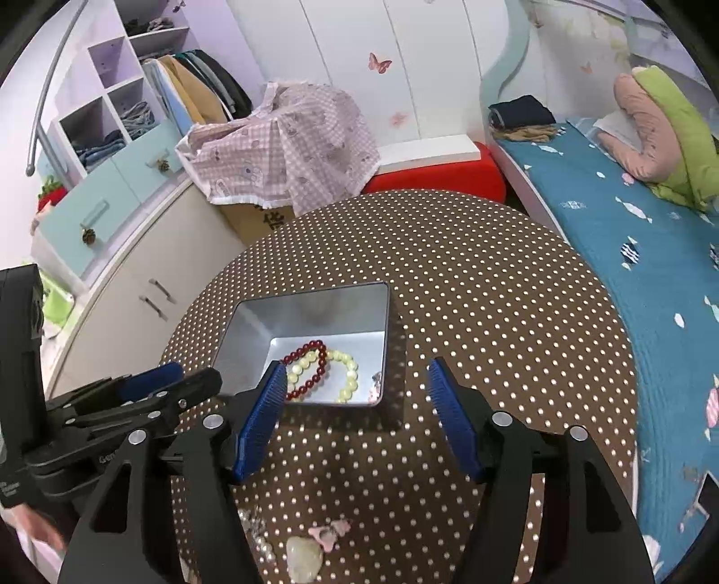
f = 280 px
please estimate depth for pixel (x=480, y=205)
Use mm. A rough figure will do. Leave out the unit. 330
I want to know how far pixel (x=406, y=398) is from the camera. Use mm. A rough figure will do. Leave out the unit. 207
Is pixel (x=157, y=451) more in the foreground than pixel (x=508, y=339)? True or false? true
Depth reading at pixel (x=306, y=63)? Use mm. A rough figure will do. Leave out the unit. 1057
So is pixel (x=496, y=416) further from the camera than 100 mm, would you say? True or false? false
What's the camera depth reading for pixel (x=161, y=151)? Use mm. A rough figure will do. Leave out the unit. 807
